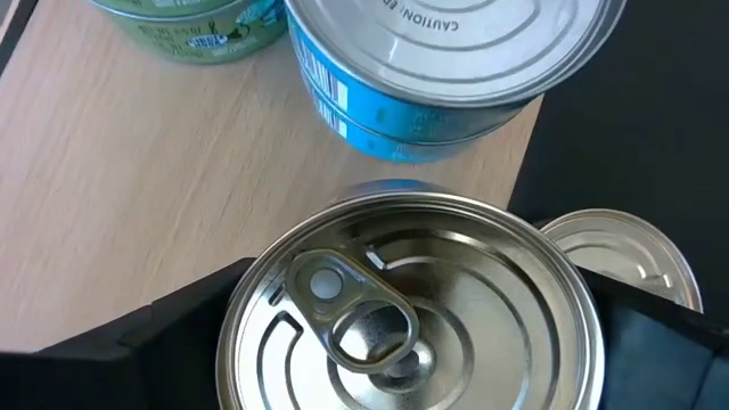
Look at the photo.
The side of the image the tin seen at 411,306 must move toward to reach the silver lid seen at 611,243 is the right.
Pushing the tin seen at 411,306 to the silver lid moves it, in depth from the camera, farther
